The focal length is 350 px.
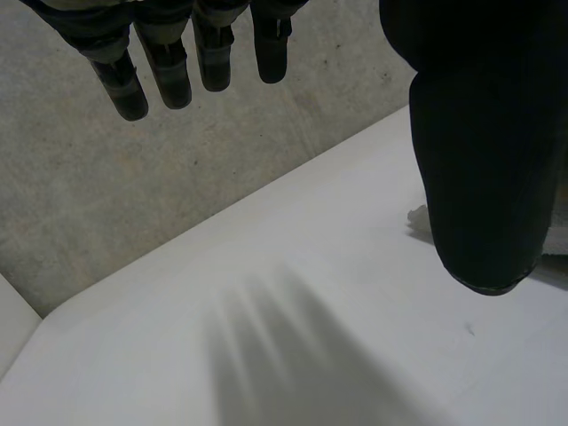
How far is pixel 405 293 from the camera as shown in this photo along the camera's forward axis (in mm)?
249

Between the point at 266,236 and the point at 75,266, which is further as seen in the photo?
the point at 75,266

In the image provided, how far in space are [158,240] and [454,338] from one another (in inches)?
21.31

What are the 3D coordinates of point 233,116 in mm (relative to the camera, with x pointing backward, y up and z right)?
(-629, 180, -92)

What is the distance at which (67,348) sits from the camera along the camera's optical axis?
41.8cm

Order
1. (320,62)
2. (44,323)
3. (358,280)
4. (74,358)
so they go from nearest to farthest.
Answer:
1. (358,280)
2. (74,358)
3. (44,323)
4. (320,62)

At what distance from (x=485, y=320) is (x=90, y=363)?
366mm

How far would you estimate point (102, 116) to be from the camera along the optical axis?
0.56m

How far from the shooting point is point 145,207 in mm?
612

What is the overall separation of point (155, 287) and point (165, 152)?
0.25 m

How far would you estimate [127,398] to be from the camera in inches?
11.07

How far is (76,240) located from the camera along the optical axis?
58.7 centimetres

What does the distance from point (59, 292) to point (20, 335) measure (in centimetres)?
9.6

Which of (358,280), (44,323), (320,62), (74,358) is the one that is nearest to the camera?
(358,280)

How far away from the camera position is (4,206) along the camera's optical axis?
0.54 meters

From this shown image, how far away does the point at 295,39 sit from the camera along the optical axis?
0.64 meters

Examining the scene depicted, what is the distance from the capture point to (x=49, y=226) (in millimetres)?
570

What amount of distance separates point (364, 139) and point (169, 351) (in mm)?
501

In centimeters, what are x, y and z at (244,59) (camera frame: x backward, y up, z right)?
(-61.4, 27.7, -7.1)

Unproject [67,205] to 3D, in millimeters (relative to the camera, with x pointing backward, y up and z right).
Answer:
(-572, 17, -360)

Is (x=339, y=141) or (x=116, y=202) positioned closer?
(x=116, y=202)

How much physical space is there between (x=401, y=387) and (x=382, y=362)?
2.1 cm

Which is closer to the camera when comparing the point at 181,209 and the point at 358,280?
the point at 358,280
